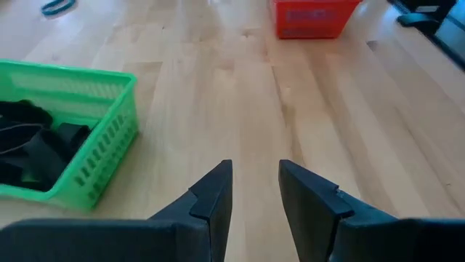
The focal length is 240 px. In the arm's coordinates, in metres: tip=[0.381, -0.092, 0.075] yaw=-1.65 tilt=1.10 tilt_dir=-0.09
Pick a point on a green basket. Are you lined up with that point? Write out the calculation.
Green basket: at (84, 95)
Where the gripper would land if it went straight down: (247, 235)
Offset right in the picture ≈ -0.147 m
Offset up in the picture ≈ 0.111 m
Picture right, in the arm's axes = (cos(yaw), sin(yaw)) = (cos(-1.65), sin(-1.65)) = (-0.079, -0.997)
Picture up, in the arm's axes = (-sin(yaw), cos(yaw)) = (0.997, -0.079)
Move = offset right · picture right + offset up · picture up = -0.147 · (-0.079, -0.997) + 0.111 · (0.997, -0.079) = (0.122, 0.138) m
New position = tip + move = (0.381, -0.092) + (0.122, 0.138) = (0.503, 0.046) m
Distance to move = √(0.122² + 0.138²) = 0.184 m
Lined up (within 0.02 m)? 0.184 ≥ 0.02, so no
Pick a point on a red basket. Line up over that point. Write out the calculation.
Red basket: at (307, 18)
Where the gripper would land if it went straight down: (247, 235)
Offset right in the picture ≈ 0.086 m
Offset up in the picture ≈ 0.259 m
Picture right, in the arm's axes = (cos(yaw), sin(yaw)) = (cos(-1.65), sin(-1.65)) = (-0.079, -0.997)
Picture up, in the arm's axes = (-sin(yaw), cos(yaw)) = (0.997, -0.079)
Move = offset right · picture right + offset up · picture up = 0.086 · (-0.079, -0.997) + 0.259 · (0.997, -0.079) = (0.251, -0.106) m
New position = tip + move = (0.381, -0.092) + (0.251, -0.106) = (0.632, -0.198) m
Distance to move = √(0.251² + (-0.106)²) = 0.272 m
Lined up before the move (within 0.02 m)? 0.272 ≥ 0.02, so no
